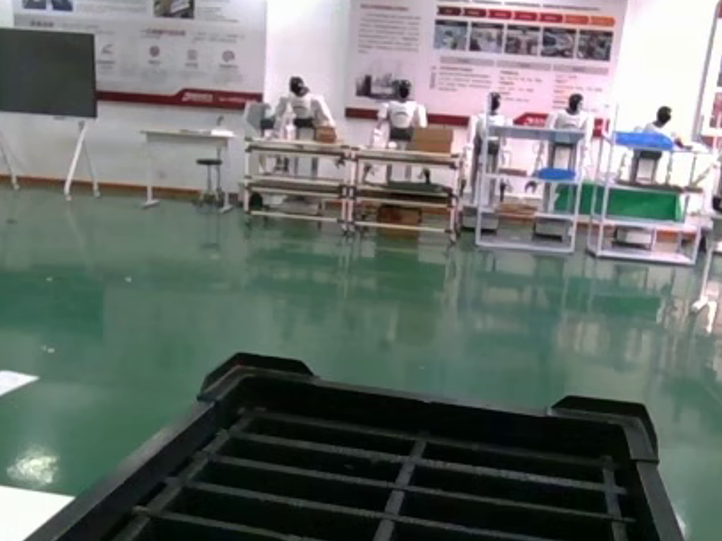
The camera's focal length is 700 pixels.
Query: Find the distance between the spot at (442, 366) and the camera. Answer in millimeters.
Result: 3277 millimeters
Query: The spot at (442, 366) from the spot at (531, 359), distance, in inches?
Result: 20.5 inches
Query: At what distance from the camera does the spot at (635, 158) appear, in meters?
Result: 5.934 meters
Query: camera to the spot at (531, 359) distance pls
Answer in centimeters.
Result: 348.4 centimeters
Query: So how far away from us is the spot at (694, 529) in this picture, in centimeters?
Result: 201.1 centimeters
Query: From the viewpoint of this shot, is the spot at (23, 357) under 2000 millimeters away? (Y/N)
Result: N
